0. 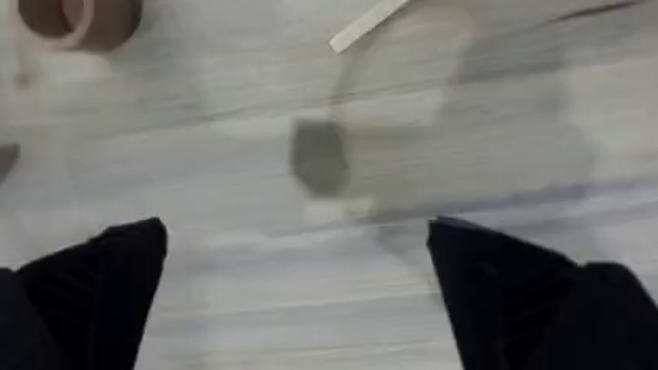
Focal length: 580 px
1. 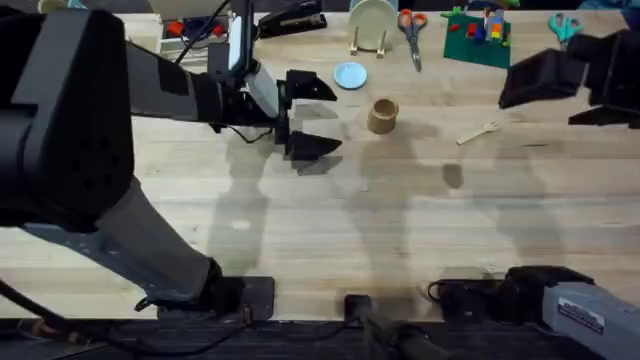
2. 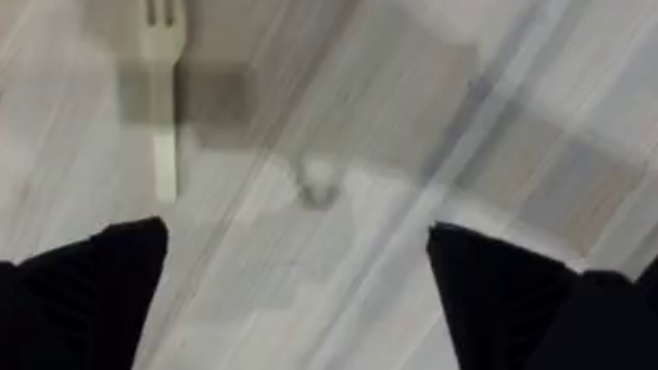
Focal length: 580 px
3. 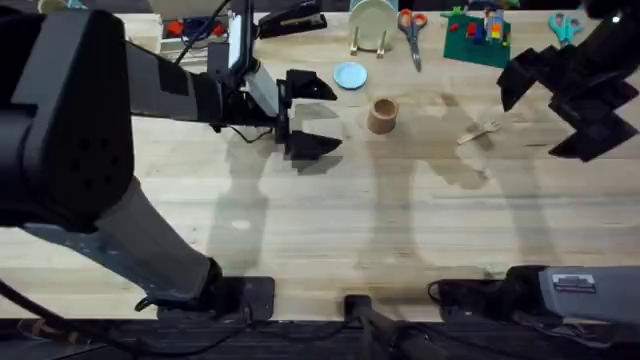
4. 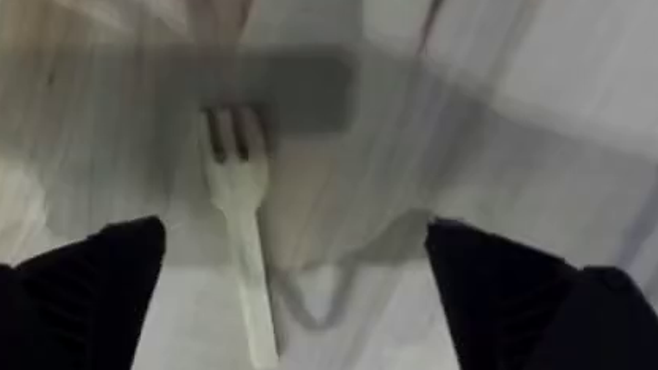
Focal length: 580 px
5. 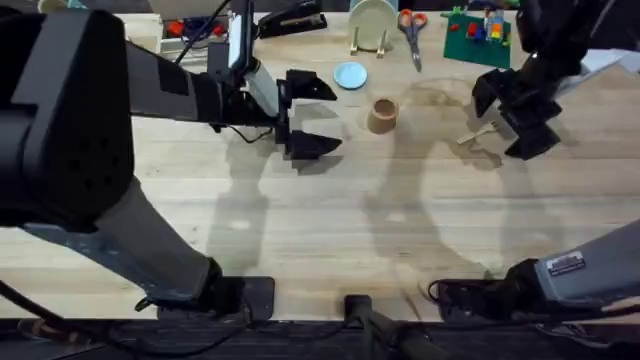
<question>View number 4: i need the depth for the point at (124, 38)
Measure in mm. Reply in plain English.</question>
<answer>The camera depth at the point at (124, 38) is 192 mm.</answer>
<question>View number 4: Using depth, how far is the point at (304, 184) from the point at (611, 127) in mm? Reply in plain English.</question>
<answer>As the crow flies, the point at (304, 184) to the point at (611, 127) is 116 mm.</answer>
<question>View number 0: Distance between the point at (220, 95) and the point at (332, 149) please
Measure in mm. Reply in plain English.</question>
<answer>The vector from the point at (220, 95) to the point at (332, 149) has a length of 89 mm.</answer>
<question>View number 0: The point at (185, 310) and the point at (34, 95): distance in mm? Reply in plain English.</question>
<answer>The straight-line distance between the point at (185, 310) and the point at (34, 95) is 201 mm.</answer>
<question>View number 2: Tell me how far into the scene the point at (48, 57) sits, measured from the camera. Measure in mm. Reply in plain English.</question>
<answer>The z-distance from the camera to the point at (48, 57) is 287 mm.</answer>
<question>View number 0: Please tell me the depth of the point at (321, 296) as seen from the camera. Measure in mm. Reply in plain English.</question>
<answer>Measured from the camera, the point at (321, 296) is 431 mm away.</answer>
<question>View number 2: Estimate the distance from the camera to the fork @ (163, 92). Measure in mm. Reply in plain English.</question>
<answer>The range from the camera to the fork @ (163, 92) is 296 mm.</answer>
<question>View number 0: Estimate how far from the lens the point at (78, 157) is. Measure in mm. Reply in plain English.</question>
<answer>Along the camera's viewing axis, the point at (78, 157) is 430 mm out.</answer>
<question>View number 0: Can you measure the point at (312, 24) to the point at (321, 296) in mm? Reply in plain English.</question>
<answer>The distance of the point at (312, 24) from the point at (321, 296) is about 196 mm.</answer>
